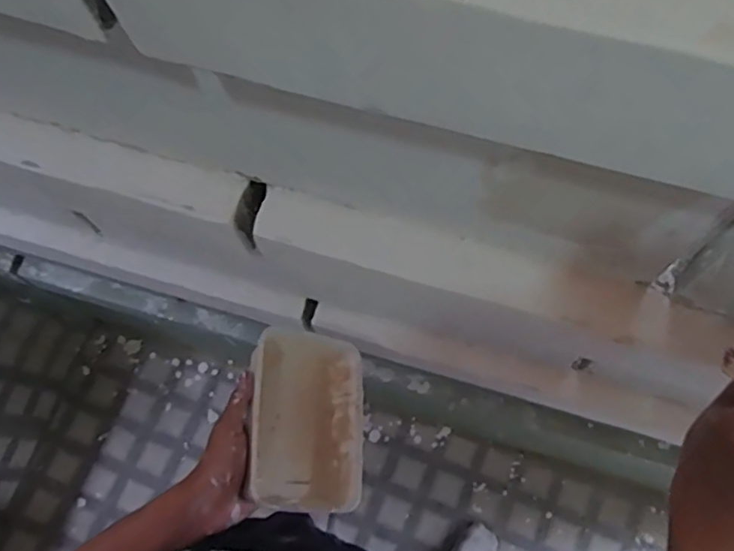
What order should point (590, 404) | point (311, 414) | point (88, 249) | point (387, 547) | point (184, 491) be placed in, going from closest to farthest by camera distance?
1. point (184, 491)
2. point (311, 414)
3. point (590, 404)
4. point (88, 249)
5. point (387, 547)

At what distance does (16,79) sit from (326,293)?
0.39 metres

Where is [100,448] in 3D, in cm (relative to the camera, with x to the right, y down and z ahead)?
(-64.9, 42.7, 150.7)

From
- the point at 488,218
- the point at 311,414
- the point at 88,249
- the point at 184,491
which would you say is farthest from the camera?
the point at 88,249

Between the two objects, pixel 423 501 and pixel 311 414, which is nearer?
pixel 311 414

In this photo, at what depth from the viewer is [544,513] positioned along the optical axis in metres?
1.44

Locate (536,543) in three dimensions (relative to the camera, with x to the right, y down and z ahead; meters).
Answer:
(0.414, 0.652, 1.402)

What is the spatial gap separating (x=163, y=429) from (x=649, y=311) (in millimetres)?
1334

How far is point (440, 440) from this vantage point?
149.8cm

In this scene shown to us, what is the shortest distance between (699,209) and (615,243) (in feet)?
0.24

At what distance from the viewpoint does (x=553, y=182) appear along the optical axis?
365 mm

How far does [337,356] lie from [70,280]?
0.70 metres

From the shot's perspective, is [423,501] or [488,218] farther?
[423,501]

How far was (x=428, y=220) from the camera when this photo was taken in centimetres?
47.0

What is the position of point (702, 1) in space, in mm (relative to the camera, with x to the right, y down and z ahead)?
(115, -94, 203)

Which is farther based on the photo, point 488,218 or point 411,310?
point 411,310

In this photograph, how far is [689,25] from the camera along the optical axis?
0.20 m

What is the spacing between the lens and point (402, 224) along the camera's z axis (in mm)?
478

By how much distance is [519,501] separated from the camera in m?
1.46

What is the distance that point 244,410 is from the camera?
22.07 inches

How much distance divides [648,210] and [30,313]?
1322 millimetres

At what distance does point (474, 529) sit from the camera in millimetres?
1392

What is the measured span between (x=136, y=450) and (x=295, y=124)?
1.30 metres
